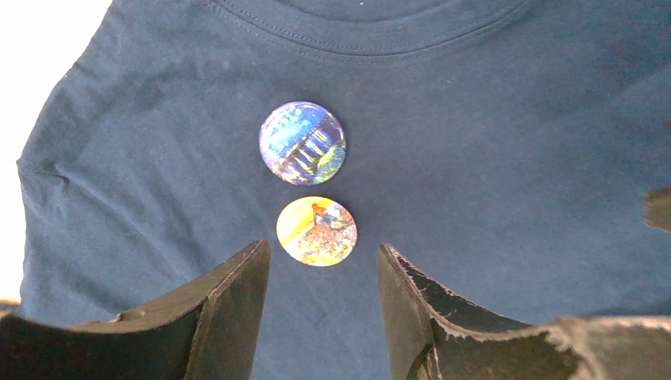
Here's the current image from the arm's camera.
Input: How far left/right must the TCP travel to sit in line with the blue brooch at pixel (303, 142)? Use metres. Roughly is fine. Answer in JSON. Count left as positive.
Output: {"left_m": 0.01}
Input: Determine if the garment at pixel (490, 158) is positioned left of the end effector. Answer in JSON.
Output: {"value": false}
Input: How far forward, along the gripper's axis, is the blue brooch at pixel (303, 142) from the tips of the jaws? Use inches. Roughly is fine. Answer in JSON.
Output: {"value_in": 2}
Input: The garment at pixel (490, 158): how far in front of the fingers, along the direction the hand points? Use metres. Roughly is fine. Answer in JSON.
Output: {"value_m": 0.04}
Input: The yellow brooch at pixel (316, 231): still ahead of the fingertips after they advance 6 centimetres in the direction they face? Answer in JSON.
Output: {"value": false}
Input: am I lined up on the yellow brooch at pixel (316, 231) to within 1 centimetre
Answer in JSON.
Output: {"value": false}
